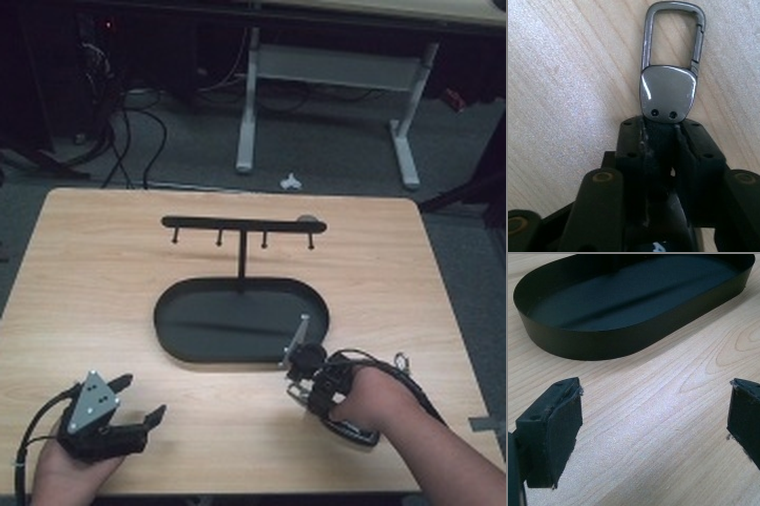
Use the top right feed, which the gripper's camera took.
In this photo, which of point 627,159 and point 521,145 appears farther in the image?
point 521,145

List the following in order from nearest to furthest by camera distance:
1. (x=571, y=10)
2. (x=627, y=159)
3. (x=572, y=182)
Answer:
1. (x=627, y=159)
2. (x=571, y=10)
3. (x=572, y=182)

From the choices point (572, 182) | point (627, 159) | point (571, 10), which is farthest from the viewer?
point (572, 182)

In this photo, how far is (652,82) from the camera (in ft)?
0.276

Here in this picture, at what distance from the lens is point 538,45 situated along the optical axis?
9.7 centimetres

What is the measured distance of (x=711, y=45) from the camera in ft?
0.312

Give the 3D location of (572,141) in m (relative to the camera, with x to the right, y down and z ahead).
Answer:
(-0.026, 0.006, 0.108)

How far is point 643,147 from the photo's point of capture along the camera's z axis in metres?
0.079

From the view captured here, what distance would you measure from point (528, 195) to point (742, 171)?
9.4 centimetres

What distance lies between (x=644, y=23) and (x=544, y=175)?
0.253ft

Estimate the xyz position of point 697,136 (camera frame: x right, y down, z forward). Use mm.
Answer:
(21, 3, 81)

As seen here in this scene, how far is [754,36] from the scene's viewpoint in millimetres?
94

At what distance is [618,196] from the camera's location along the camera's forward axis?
0.206 feet

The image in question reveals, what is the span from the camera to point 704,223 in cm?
7.8

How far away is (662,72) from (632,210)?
46 millimetres

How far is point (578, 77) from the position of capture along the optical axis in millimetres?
100

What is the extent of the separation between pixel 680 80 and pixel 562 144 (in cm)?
5.8

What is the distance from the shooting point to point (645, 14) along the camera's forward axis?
0.093m

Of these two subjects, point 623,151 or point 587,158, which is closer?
point 623,151

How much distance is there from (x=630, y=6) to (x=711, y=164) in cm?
6.3

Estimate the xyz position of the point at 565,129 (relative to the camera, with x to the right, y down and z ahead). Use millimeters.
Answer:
(-29, 1, 107)

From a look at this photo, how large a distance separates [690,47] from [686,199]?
0.056 metres

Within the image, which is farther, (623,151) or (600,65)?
(600,65)
